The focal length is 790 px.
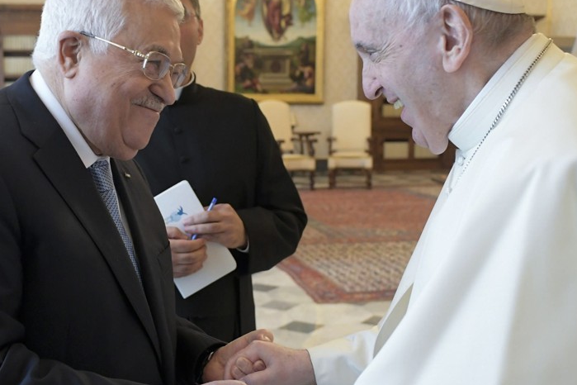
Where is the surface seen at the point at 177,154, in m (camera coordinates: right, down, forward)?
(-0.40, -0.14, 2.86)

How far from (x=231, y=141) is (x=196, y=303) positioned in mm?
615

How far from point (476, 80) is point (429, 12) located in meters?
0.17

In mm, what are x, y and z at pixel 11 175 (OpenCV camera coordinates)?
(-520, -32, 1492)

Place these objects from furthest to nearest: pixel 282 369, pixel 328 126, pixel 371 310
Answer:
1. pixel 328 126
2. pixel 371 310
3. pixel 282 369

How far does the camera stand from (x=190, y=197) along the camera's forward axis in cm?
261

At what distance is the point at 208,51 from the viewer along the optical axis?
15.7 metres

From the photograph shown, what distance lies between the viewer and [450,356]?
130cm

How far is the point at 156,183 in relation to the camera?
2.87 metres

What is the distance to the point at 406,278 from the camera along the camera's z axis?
1.84 m

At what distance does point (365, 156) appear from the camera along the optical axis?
47.1 ft

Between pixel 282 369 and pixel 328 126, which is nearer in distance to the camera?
pixel 282 369

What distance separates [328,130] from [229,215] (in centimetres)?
1381

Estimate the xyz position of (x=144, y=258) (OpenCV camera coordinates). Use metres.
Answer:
(-0.32, 0.15, 1.76)

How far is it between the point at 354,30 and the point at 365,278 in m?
5.93

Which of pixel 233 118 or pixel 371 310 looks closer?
pixel 233 118

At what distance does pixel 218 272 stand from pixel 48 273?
115 centimetres

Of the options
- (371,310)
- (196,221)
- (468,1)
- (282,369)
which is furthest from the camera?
(371,310)

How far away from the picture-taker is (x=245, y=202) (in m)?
2.96

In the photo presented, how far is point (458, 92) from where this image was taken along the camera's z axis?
1.63 meters

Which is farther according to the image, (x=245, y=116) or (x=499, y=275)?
(x=245, y=116)

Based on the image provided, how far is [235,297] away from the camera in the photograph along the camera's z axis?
2763mm

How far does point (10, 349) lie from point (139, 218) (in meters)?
0.52
